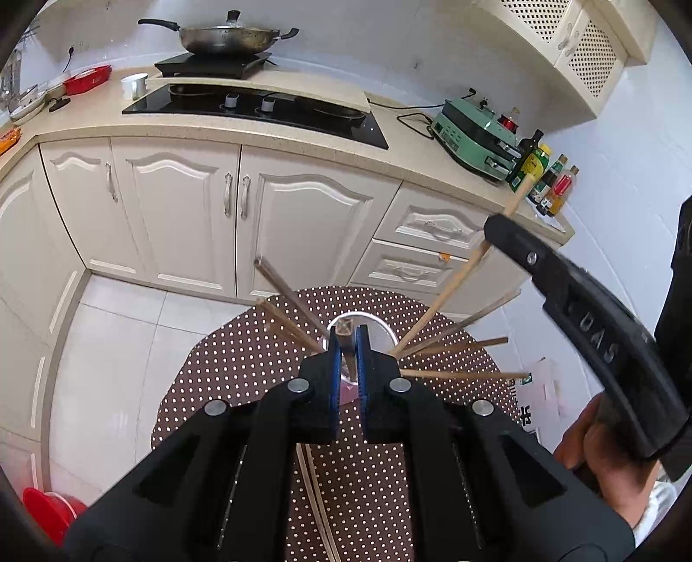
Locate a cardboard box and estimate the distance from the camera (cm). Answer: Not visible.
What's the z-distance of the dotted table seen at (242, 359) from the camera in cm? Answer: Approximately 28.9 cm.
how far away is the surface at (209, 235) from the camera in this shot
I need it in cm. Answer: Approximately 70.0 cm.
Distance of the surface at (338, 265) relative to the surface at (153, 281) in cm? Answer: Approximately 74.0 cm.
